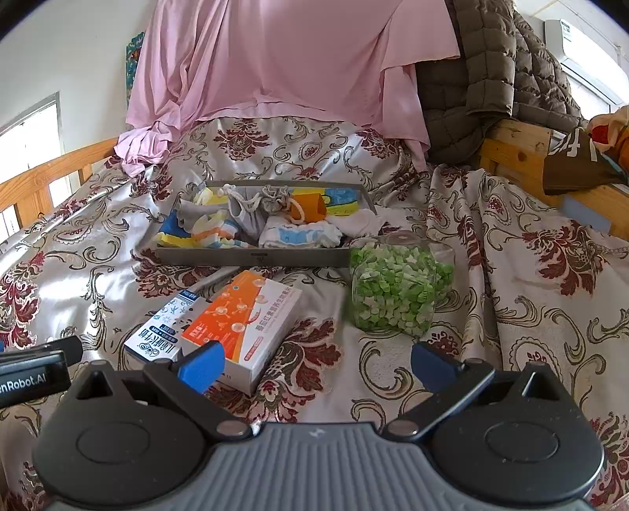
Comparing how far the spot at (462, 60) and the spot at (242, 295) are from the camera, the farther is the spot at (462, 60).
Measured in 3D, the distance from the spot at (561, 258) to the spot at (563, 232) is 8.1 cm.
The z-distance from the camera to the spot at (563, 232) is 33.2 cm.
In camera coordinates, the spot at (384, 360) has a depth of 28.6 cm.
